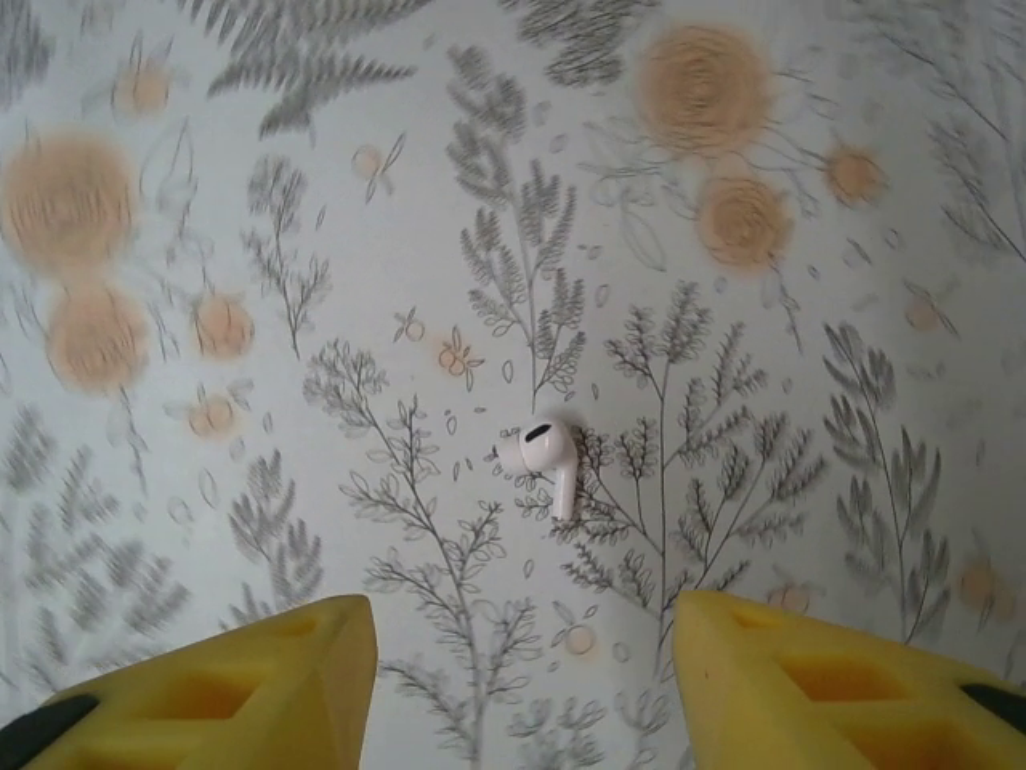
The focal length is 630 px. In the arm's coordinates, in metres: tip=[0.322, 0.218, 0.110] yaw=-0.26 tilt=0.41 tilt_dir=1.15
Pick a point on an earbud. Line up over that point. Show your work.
Earbud: at (542, 448)
Where the gripper would land: (497, 491)
Gap right in the image ≈ 0.013 m
Gap up in the image ≈ 0.015 m
Image right, in the arm's axes = (cos(yaw), sin(yaw)) = (cos(-0.26), sin(-0.26)) = (0.966, -0.257)
Image up, in the arm's axes = (-sin(yaw), cos(yaw)) = (0.257, 0.966)
Move = gap right × image right + gap up × image up = 0.013 × (0.966, -0.257) + 0.015 × (0.257, 0.966) = (0.016, 0.011) m
Target = tip + move = (0.322, 0.218) + (0.016, 0.011) = (0.338, 0.229) m
Length of the move = √(0.016² + 0.011²) = 0.019 m
Lined up before the move (within 0.02 m)? 0.019 < 0.02, so yes
